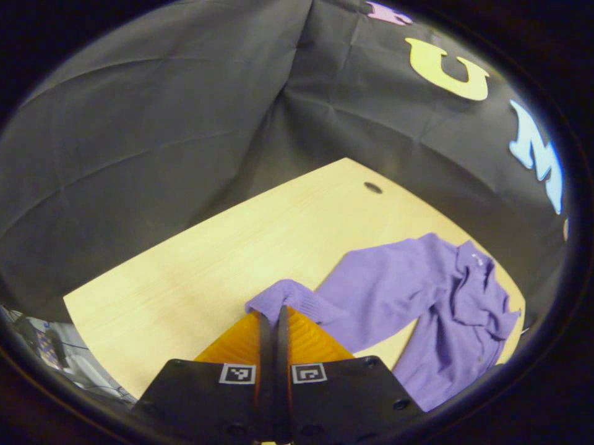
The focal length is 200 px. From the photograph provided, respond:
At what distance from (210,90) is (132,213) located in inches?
22.57

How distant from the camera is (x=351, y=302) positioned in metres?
0.231

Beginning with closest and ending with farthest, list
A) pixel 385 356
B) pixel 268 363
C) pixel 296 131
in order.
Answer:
pixel 268 363, pixel 385 356, pixel 296 131

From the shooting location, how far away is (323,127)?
2.434 feet

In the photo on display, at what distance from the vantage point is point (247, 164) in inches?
37.37

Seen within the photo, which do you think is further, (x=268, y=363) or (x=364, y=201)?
(x=364, y=201)

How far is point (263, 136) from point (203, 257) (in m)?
0.877

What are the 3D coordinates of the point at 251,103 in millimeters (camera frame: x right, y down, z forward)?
(-178, -588, 695)

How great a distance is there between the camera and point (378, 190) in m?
0.562

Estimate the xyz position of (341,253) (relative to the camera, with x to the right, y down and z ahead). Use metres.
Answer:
(0.071, 0.055, 0.307)

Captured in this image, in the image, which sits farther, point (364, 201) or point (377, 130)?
point (377, 130)

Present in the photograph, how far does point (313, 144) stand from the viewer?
2.648ft

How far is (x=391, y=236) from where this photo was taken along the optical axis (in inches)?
15.09

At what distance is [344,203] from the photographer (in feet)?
1.452

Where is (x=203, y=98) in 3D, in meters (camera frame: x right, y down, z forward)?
(-0.306, -0.495, 0.500)

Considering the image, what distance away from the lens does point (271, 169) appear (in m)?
1.015

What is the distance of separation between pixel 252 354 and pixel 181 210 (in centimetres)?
82.3

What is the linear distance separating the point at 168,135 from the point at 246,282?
606mm

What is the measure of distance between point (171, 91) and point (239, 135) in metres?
0.412

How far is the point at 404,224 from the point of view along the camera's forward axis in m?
0.442

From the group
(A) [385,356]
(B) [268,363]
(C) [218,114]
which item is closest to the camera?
(B) [268,363]

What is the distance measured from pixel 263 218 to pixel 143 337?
26.8 cm
